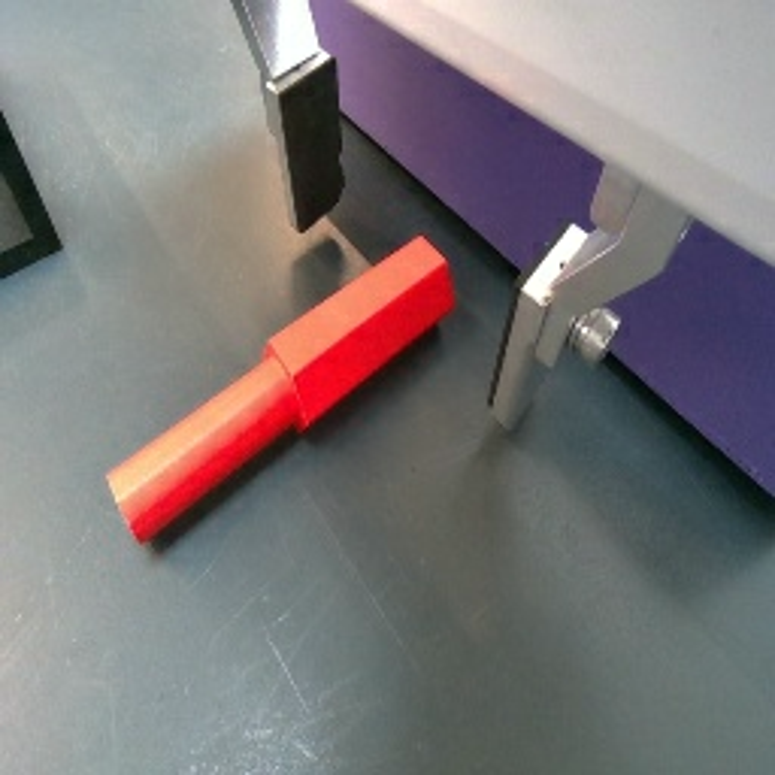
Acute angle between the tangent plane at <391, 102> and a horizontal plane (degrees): 90 degrees
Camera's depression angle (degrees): 52 degrees
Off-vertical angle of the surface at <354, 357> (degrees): 32 degrees
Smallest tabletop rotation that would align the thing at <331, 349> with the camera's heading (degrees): 46 degrees
